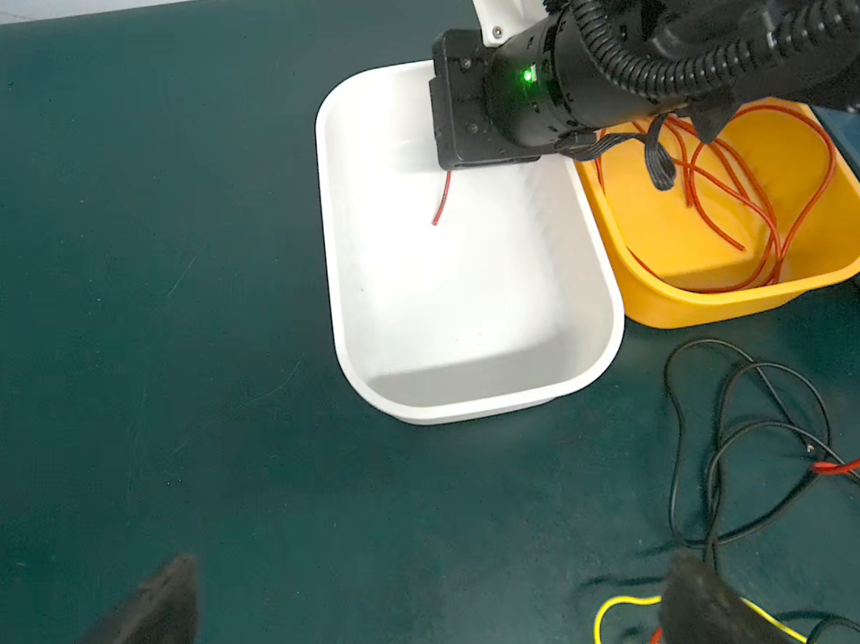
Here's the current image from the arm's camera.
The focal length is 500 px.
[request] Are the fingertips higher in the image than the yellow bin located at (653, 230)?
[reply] No.
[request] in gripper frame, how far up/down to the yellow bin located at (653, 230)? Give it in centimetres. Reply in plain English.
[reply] It's 3.3 centimeters down in the gripper's frame.
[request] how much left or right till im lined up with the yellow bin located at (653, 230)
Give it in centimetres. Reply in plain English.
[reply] Probably 17.7 centimeters to the right.
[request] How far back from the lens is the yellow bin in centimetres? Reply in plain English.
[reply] I'd say 37.4 centimeters.
